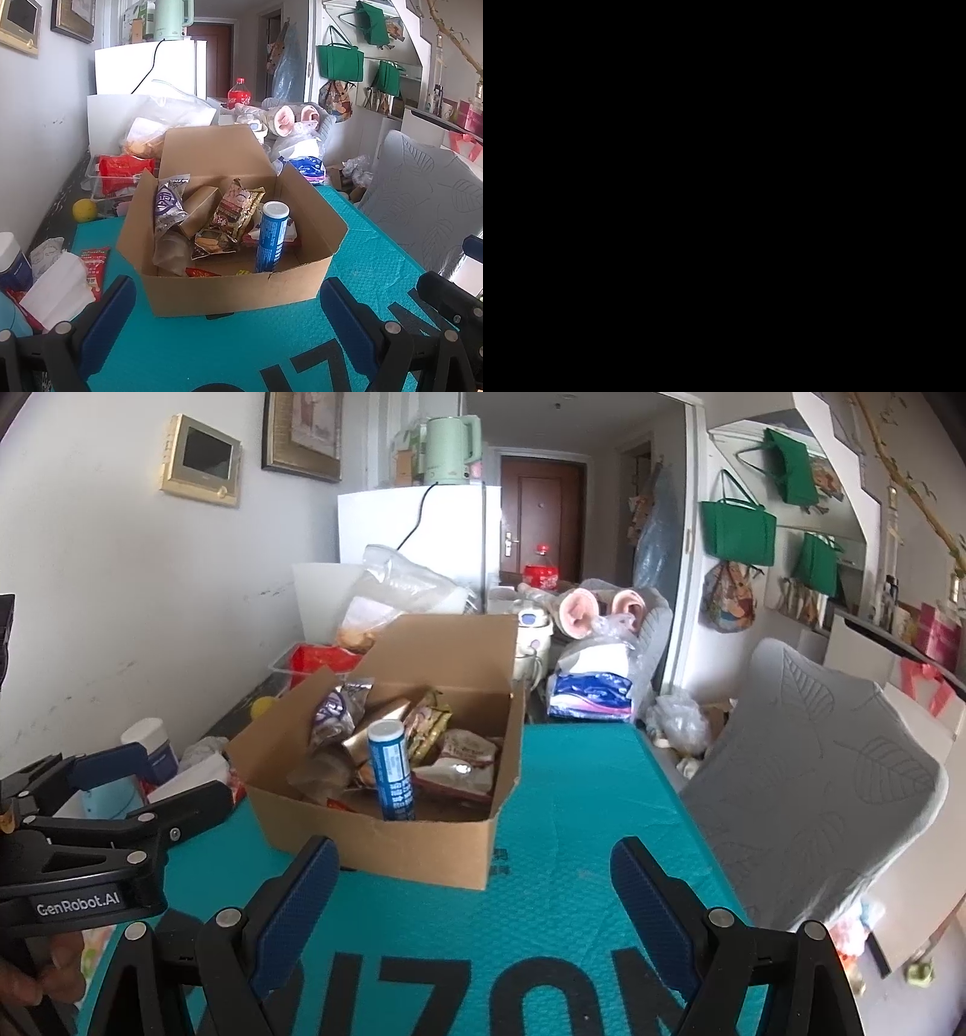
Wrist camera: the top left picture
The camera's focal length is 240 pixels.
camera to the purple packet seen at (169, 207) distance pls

about 0.346m

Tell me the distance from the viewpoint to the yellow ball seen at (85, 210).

about 0.420m

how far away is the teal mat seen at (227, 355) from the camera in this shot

about 0.234m

